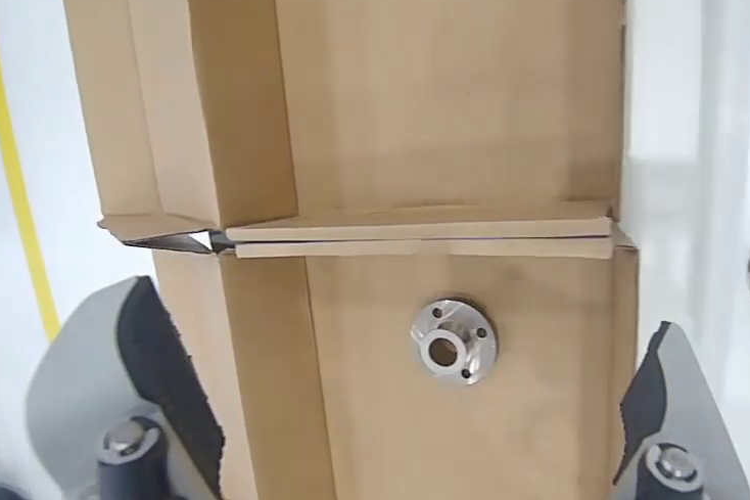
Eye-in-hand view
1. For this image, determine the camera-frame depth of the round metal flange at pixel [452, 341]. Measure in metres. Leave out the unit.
0.289
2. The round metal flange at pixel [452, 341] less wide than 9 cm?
yes
